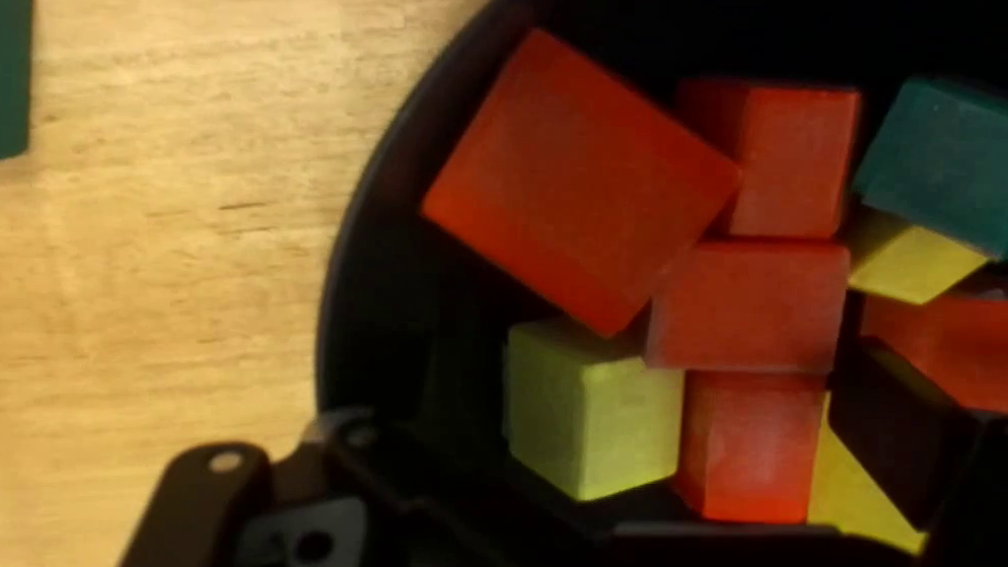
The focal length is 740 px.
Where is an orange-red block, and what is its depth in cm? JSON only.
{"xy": [745, 315], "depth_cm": 14.7}
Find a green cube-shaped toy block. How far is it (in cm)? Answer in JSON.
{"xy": [592, 405], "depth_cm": 15.4}
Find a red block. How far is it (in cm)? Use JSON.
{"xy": [583, 189], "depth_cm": 13.4}
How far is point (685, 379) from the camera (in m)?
0.161
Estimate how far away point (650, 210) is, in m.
0.136
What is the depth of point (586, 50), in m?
0.148
